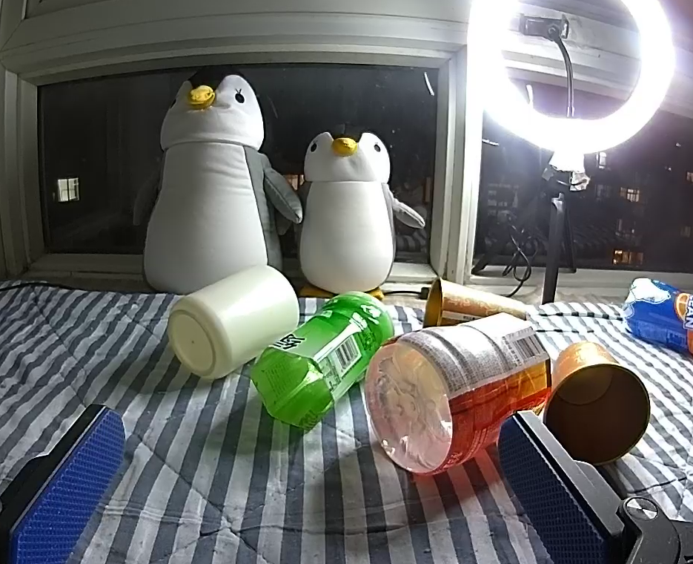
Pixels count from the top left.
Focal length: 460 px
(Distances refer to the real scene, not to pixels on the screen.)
point-to-point distance pixel (691, 315)–pixel (276, 389) = 17.0 inches
farther of pixel (542, 297) and pixel (276, 389) = pixel (542, 297)
depth reading for pixel (350, 499) = 9.3 inches
distance from camera to pixel (361, 116) = 24.6 inches
pixel (184, 338) z distance from camera = 13.8 inches
